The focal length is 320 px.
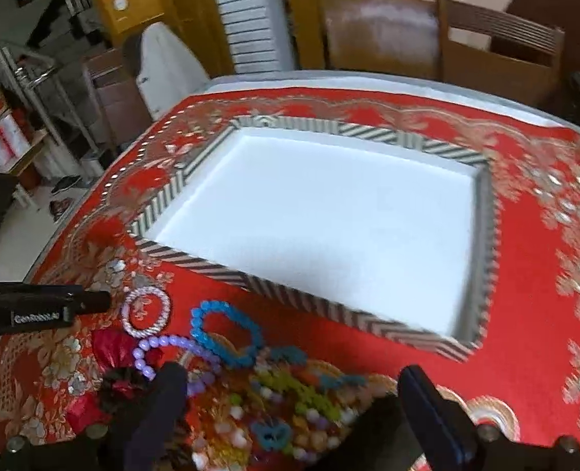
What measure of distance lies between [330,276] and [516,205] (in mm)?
234

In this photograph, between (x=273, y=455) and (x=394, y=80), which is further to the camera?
(x=394, y=80)

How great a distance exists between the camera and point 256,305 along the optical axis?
0.256 meters

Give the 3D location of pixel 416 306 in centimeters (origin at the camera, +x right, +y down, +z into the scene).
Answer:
(10.0, 5.4, 23.0)

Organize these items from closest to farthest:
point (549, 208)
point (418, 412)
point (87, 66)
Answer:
point (418, 412) → point (549, 208) → point (87, 66)

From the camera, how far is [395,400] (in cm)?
16.1

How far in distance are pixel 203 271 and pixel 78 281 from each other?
0.183m

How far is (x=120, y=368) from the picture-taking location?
21.3cm

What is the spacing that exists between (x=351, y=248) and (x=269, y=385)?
0.454 ft

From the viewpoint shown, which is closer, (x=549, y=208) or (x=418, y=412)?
(x=418, y=412)

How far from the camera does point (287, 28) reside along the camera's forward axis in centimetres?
106.7

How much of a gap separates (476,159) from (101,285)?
441 mm

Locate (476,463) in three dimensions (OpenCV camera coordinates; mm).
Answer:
(50, 57, 54)

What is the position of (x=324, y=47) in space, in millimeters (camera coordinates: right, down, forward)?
(118, -675, 964)

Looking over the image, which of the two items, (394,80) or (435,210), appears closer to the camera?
(435,210)

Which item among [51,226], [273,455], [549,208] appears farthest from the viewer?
[51,226]

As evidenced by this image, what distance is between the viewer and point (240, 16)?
0.942 meters

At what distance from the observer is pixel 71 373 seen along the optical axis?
0.236m

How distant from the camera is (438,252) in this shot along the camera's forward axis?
0.851 feet

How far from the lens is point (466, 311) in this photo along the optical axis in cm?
21.5

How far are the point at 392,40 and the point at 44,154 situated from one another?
8.989 ft

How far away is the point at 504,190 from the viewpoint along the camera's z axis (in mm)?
302

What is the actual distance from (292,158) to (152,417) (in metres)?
0.341
